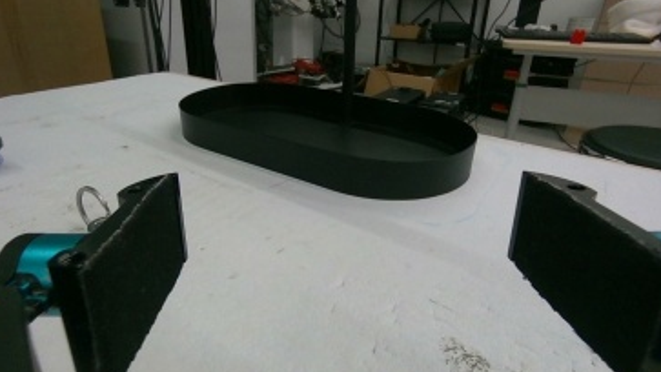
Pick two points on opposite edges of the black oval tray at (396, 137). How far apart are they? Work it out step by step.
Real size ≈ 25.5 cm
Opposite edges: (181, 111), (470, 167)
Size in pixels = √((470 − 181)² + (167 − 111)²) = 294 px
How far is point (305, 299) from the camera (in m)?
0.187
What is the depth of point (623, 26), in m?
1.340
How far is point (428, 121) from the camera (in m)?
0.381
